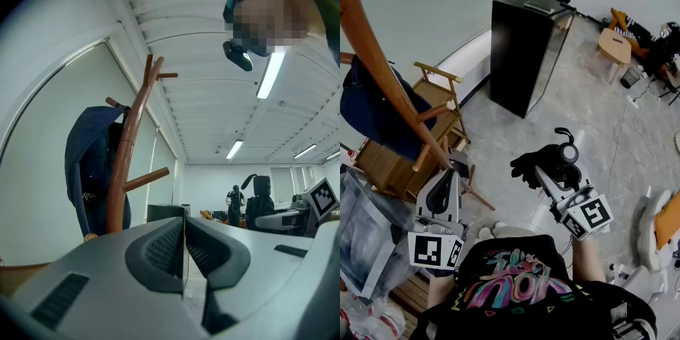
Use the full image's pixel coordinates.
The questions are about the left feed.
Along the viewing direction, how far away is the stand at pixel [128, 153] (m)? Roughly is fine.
0.2 meters

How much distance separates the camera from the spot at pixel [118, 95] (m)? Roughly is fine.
1.0 meters

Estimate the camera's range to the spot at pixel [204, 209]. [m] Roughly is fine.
3.8 meters

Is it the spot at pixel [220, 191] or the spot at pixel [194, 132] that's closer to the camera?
the spot at pixel [194, 132]

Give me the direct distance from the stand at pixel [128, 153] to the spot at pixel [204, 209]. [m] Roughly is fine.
4.2 meters

